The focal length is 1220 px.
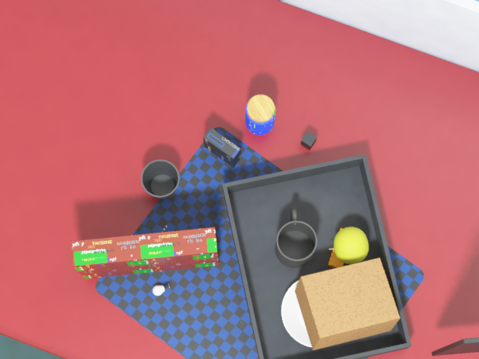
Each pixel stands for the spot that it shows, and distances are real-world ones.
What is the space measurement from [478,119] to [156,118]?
685 mm

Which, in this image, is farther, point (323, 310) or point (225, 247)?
point (225, 247)

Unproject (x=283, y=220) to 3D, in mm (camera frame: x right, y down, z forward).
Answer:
(91, 85, 2542)

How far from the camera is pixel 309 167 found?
2491mm

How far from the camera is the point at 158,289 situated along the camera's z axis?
249.5 centimetres

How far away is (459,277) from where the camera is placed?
2.521 meters

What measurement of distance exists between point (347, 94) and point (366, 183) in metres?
0.209

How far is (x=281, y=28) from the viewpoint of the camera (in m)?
2.630

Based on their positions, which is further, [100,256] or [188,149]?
[188,149]

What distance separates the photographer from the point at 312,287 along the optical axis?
7.822ft

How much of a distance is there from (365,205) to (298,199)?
14.1 centimetres

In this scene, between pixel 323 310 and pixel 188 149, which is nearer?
pixel 323 310

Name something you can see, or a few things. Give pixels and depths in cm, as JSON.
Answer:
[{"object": "box", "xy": [346, 304], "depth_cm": 237.8}]

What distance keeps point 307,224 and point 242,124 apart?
0.290 meters

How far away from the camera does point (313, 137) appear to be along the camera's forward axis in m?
2.544

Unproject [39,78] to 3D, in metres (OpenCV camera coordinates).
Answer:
(-0.428, -0.215, 2.608)

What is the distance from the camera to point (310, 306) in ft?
7.772

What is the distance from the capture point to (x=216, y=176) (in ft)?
8.413
